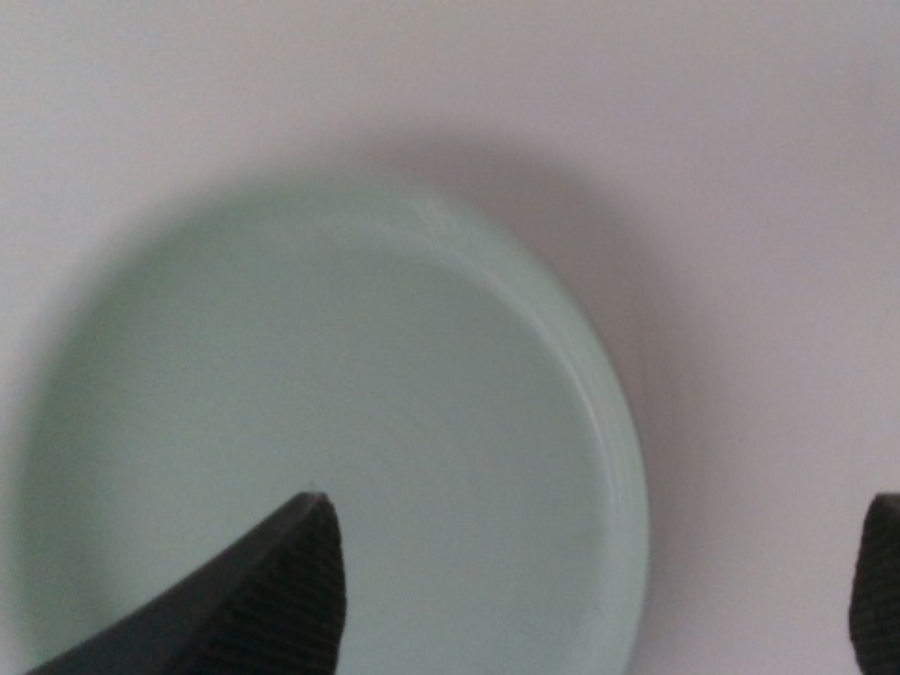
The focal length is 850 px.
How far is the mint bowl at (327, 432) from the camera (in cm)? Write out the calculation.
Real span ≈ 18.3 cm
Opposite edges: (29, 426), (632, 426)
Span in pixels = 632 - 29 = 603 px
Distance = focal length · real span / span in pixels = 850 · 18.3 / 603 = 25.8 cm
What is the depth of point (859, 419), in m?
0.238
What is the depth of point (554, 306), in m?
0.243
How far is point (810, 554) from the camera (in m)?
0.236
